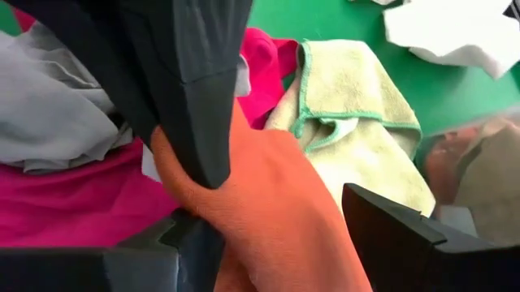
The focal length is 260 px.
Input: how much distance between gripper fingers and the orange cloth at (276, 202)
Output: 2.0 cm
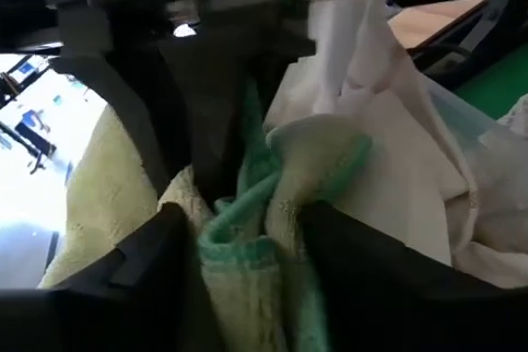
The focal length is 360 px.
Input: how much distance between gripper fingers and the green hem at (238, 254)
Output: 2.3 cm
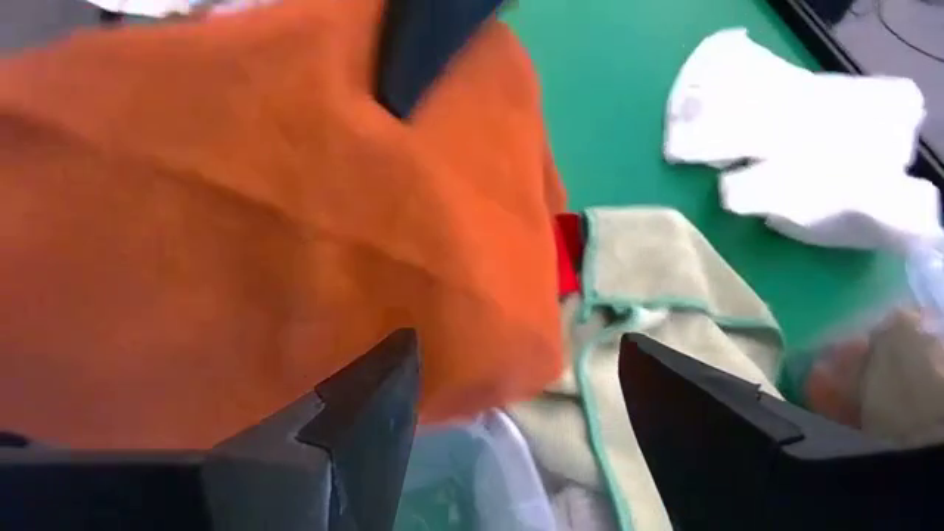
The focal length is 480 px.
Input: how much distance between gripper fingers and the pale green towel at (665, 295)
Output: 24.0 cm
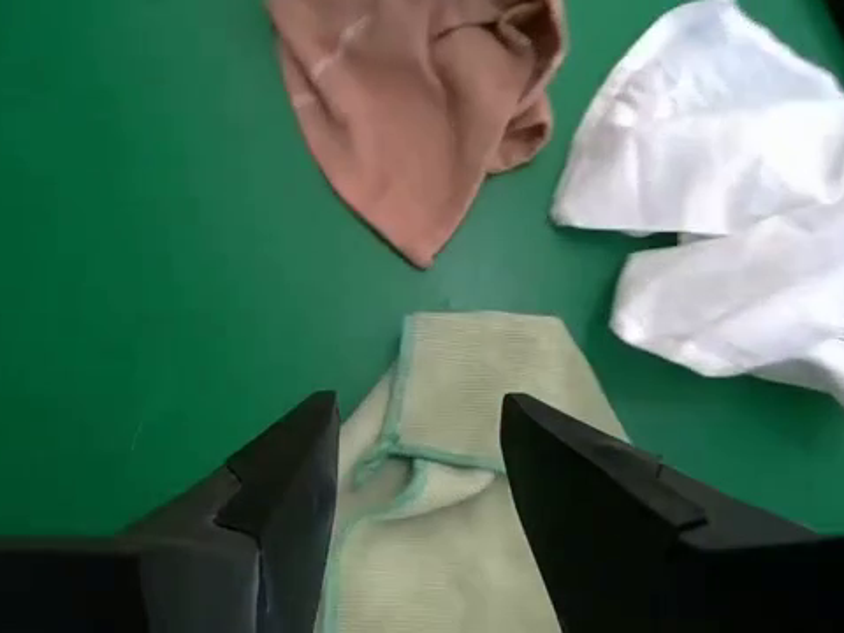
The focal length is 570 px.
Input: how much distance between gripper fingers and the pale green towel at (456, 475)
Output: 17.1 cm
